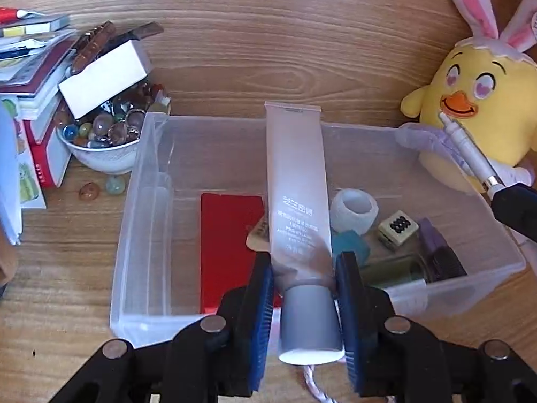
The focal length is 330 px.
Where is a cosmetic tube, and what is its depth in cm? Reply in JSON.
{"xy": [297, 187], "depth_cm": 14.0}
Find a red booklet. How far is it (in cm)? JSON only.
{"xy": [230, 241], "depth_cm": 23.0}
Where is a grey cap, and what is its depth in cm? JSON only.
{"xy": [310, 329], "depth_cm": 9.7}
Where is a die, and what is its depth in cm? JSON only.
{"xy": [397, 228], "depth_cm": 27.3}
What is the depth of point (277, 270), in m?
0.12
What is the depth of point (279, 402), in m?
0.17
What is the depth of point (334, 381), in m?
0.18
